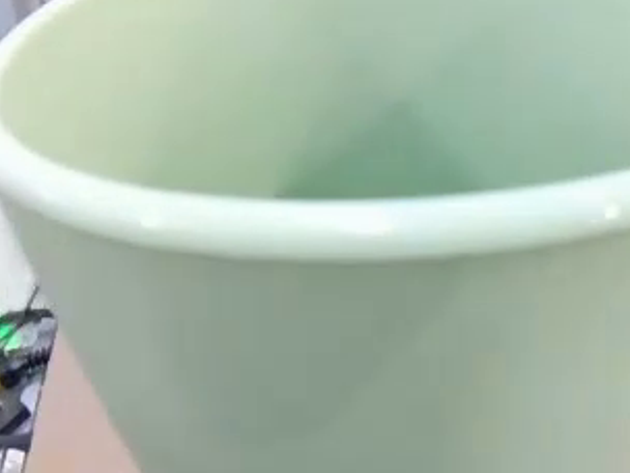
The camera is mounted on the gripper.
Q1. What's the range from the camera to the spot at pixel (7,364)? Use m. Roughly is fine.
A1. It's about 0.84 m away.

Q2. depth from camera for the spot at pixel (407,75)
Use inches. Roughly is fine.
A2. Depth: 5 in.

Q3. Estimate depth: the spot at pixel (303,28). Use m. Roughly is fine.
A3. It's about 0.11 m away.

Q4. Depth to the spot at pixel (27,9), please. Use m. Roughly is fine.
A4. Around 3.88 m.

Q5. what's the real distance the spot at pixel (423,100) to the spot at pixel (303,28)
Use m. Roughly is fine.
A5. About 0.02 m, straight-line.

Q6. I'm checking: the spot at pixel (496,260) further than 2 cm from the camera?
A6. yes

